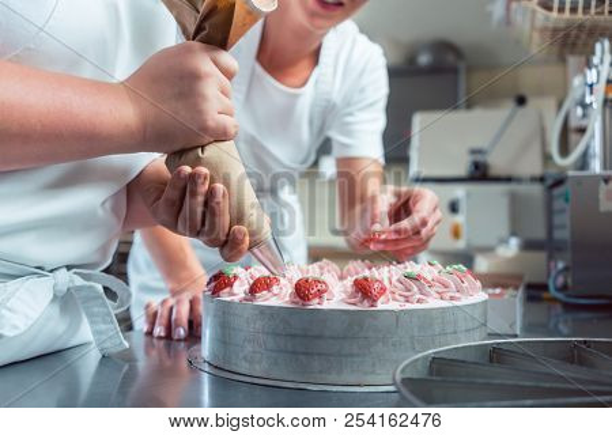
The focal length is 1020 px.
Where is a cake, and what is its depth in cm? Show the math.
Position in the image: (337, 320)
Endpoints: (204, 331), (484, 309)
Size in the image = √((484 − 204)² + (331 − 309)²) = 281 px
Real size ≈ 27.5 cm
Depth = focal length × real size ÷ size in the image = 1020 × 27.5 ÷ 281 = 99.8 cm
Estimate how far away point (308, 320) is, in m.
0.976
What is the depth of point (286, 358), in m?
0.982
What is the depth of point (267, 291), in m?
1.024
